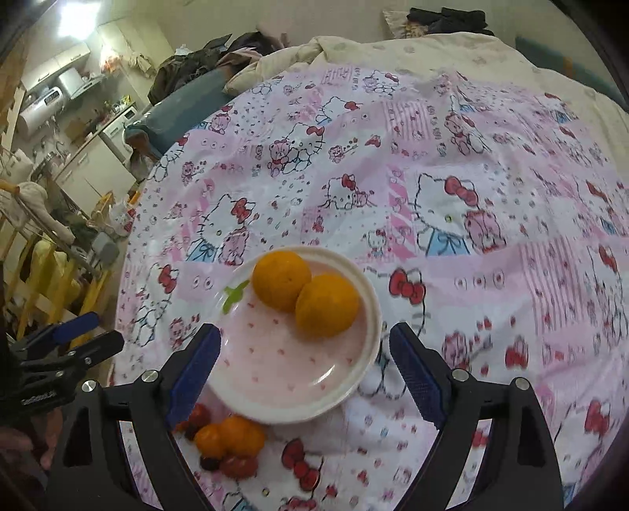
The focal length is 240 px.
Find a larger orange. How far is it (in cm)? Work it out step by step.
Position in the image: (280, 275)
Edge pixels: (266, 304), (293, 252)
Apparent size = sqrt((293 - 266)^2 + (304 - 252)^2) = 59 px
Real size ≈ 6.2 cm
Depth = focal length * real size / apparent size = 240 * 6.2 / 59 = 25.2 cm
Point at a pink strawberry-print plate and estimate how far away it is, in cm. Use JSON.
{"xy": [274, 377], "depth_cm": 22.9}
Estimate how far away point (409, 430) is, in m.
0.160
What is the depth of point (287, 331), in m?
0.256
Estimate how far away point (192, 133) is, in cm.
44.3
